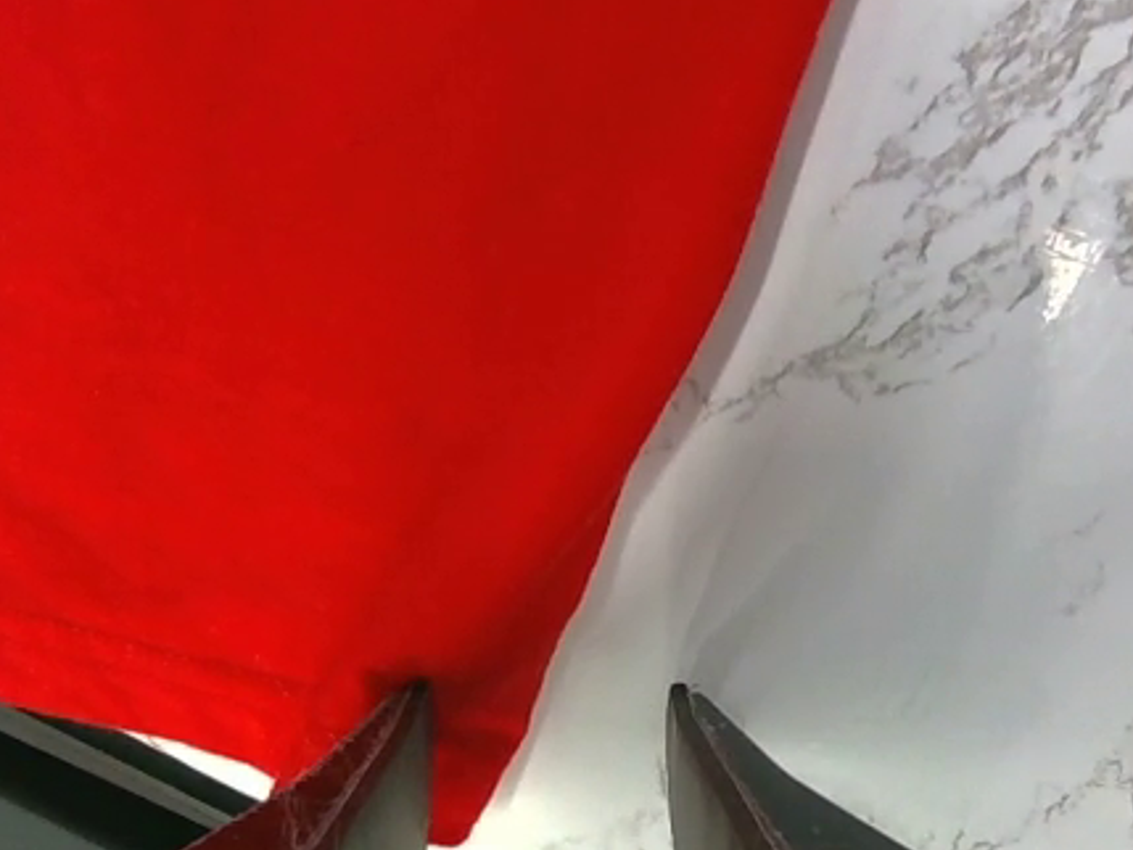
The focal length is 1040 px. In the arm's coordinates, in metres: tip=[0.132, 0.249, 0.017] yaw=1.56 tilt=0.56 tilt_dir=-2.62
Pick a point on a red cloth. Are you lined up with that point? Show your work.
Red cloth: pixel (215, 307)
Where the gripper would land: (565, 688)
Gap right in the picture ≈ -0.049 m
Gap up in the picture ≈ 0.056 m
Picture right, in the arm's axes = (cos(yaw), sin(yaw)) = (cos(1.56), sin(1.56)) = (0.011, 1.000)
Picture up, in the arm's axes = (-sin(yaw), cos(yaw)) = (-1.000, 0.011)
Move = gap right · picture right + gap up · picture up = -0.049 · (0.011, 1.000) + 0.056 · (-1.000, 0.011) = (-0.057, -0.048) m
Goal = tip + move = (0.132, 0.249) + (-0.057, -0.048) = (0.075, 0.201) m
Length of the move = √((-0.057)² + (-0.048)²) = 0.075 m
Lined up (within 0.02 m)? 0.075 ≥ 0.02, so no
